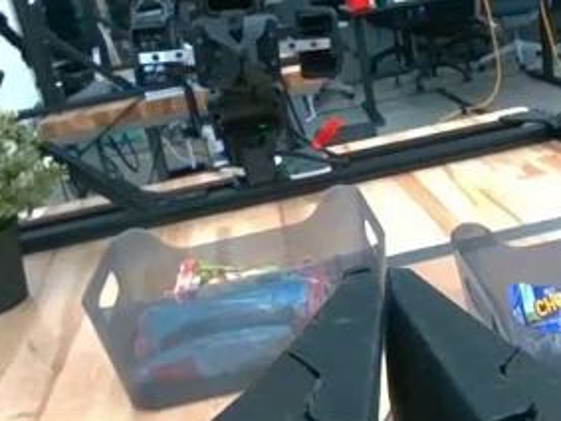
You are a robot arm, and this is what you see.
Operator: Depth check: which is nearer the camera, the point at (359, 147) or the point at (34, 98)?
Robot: The point at (359, 147)
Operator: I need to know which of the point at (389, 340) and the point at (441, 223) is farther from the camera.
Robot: The point at (441, 223)
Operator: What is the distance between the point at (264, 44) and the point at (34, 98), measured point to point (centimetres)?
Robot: ~159.1cm
